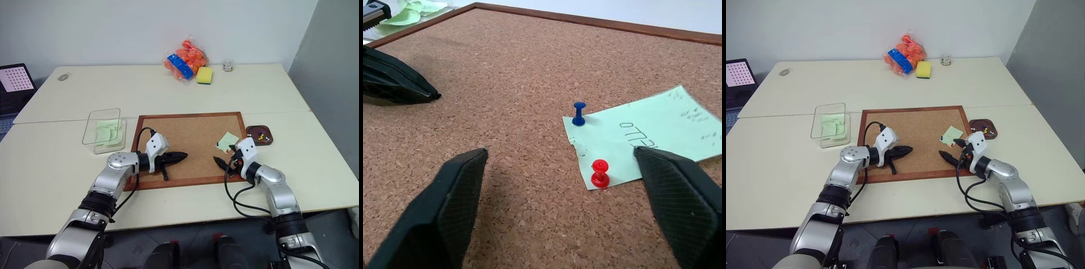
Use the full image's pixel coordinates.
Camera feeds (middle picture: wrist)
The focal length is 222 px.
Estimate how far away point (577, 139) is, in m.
0.121
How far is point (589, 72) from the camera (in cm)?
17.0
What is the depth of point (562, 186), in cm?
10.1
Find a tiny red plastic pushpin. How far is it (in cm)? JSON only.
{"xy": [599, 173], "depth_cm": 9.3}
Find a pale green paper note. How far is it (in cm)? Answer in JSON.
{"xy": [649, 137], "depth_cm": 11.7}
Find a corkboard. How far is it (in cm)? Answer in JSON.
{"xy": [503, 67], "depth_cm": 18.7}
